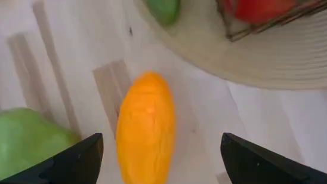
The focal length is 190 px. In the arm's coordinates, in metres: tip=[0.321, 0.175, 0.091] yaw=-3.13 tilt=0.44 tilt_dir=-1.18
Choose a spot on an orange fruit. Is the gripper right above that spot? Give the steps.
Orange fruit: at (145, 132)
Going straight down, the gripper lands at: (168, 134)
Error right in the picture ≈ -0.018 m
Error up in the picture ≈ 0.001 m
Picture right, in the arm's axes = (cos(yaw), sin(yaw)) = (cos(-3.13), sin(-3.13)) = (-1.000, -0.012)
Picture up, in the arm's axes = (-sin(yaw), cos(yaw)) = (0.012, -1.000)
Move = error right * picture right + error up * picture up = -0.018 * (-1.000, -0.012) + 0.001 * (0.012, -1.000) = (0.018, -0.001) m
Target = tip + move = (0.321, 0.175) + (0.018, -0.001) = (0.339, 0.174) m
Distance to move = sqrt(0.018^2 + (-0.001)^2) = 0.018 m
Lined up (within 0.02 m)? 0.018 < 0.02, so yes
